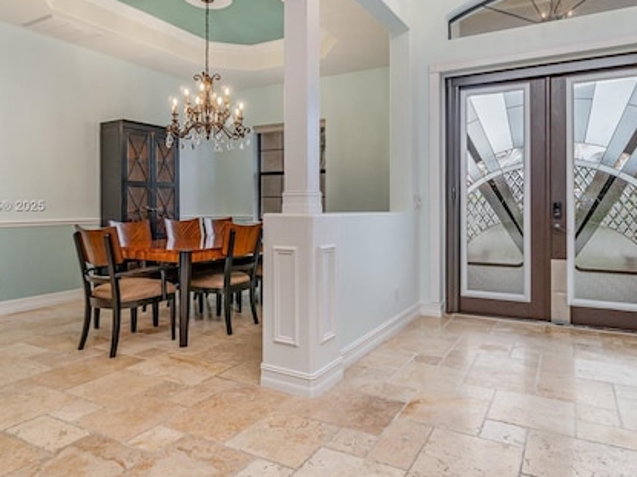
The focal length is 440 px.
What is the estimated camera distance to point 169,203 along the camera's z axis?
19.6 ft

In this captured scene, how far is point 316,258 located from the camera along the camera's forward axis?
2555mm

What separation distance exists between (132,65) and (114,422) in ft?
16.1

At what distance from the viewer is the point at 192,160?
6.73 metres

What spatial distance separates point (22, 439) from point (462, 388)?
2259 mm

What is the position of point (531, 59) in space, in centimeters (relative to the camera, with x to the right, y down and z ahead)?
(188, -159, 366)

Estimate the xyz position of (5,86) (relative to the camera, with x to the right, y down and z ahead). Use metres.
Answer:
(-3.21, -1.58, 4.56)

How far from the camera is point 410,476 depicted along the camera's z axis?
5.90ft

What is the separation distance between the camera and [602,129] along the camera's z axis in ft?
11.7

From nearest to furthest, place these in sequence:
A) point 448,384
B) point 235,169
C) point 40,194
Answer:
point 448,384, point 40,194, point 235,169

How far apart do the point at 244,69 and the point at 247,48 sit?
0.30 metres

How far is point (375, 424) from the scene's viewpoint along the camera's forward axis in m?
2.23

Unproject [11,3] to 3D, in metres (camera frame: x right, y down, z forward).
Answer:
(-2.85, -2.20, 4.07)

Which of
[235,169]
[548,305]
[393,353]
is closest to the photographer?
[393,353]

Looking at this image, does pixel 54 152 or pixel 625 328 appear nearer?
pixel 625 328

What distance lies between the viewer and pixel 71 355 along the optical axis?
3349 mm

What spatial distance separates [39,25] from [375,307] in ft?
14.7

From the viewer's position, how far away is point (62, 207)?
16.9 feet

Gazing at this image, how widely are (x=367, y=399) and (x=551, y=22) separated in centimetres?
346

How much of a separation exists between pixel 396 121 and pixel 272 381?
8.38ft

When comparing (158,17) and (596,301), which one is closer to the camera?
(596,301)

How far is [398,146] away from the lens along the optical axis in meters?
4.00

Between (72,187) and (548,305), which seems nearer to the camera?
(548,305)
